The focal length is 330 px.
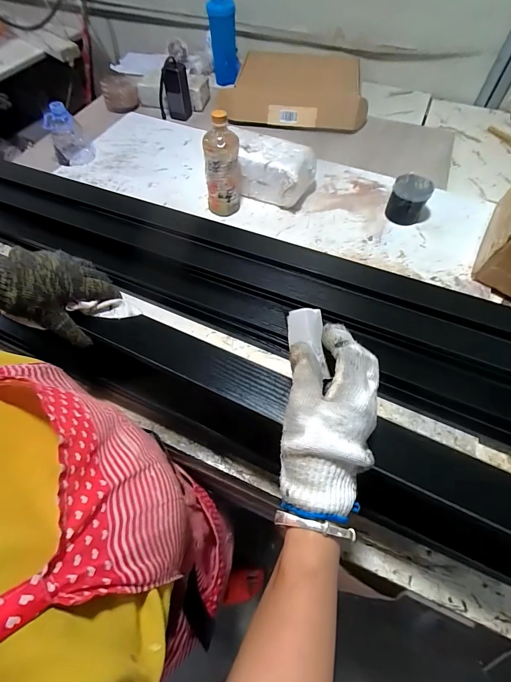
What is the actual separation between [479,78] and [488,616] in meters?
1.421

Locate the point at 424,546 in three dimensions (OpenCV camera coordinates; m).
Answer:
(0.219, 0.267, 0.430)

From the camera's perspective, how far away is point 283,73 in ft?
3.563

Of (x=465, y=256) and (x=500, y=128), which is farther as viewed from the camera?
(x=500, y=128)

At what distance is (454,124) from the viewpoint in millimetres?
1061

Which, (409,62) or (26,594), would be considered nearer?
(26,594)

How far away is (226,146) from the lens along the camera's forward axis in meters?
0.679

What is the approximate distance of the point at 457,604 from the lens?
409 millimetres

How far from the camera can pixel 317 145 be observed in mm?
1028

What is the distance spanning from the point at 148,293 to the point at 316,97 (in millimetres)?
903

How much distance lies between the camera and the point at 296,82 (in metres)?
1.094

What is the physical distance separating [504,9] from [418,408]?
3.680ft

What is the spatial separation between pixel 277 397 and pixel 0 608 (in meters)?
0.258

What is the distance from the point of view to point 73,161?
3.046 feet

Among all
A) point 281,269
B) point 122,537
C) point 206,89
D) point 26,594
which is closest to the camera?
point 26,594

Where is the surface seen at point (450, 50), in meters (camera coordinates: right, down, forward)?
(0.619, -0.923, 1.053)

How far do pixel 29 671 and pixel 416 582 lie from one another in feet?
1.456

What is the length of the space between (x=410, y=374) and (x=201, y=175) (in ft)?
2.435

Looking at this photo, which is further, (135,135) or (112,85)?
(112,85)

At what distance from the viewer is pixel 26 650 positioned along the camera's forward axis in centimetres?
14.3

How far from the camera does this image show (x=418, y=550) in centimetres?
42.9

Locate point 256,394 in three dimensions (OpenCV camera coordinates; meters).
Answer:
(0.001, 0.058, 0.360)

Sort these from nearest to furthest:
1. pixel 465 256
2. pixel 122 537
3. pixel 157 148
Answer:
pixel 122 537, pixel 465 256, pixel 157 148
